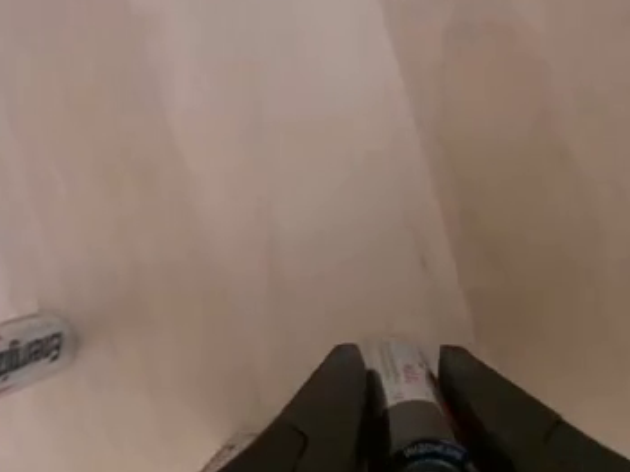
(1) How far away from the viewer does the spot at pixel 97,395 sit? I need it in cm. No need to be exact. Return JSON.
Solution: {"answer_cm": 13}
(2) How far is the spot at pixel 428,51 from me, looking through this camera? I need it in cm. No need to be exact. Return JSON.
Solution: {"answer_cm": 11}
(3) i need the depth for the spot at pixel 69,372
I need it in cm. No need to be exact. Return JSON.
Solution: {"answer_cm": 13}
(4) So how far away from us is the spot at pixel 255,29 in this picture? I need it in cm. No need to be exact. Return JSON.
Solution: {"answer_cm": 12}
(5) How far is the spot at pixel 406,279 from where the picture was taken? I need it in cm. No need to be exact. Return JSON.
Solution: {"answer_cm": 11}
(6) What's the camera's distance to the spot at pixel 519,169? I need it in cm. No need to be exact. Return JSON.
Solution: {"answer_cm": 11}
